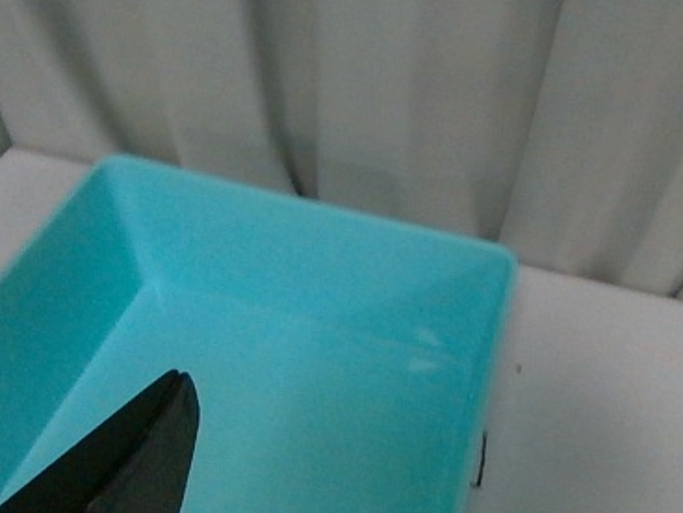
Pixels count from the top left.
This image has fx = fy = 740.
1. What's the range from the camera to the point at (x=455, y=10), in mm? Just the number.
365
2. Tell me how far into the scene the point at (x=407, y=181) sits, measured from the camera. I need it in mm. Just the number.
473
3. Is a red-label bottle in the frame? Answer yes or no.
no
